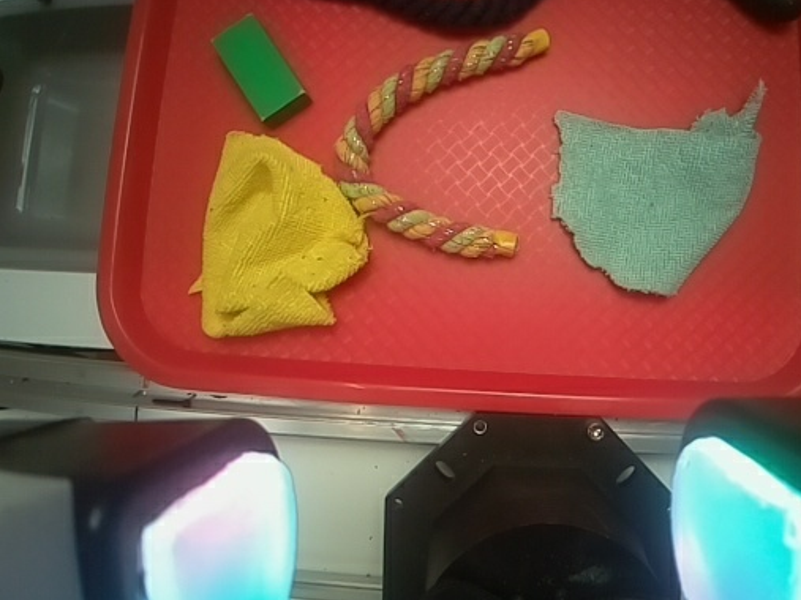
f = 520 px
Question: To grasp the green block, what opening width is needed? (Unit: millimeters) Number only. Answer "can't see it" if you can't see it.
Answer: 31

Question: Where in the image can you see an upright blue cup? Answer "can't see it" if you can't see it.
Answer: can't see it

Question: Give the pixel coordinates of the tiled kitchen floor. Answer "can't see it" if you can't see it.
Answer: can't see it

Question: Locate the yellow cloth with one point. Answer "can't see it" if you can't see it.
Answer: [280, 237]

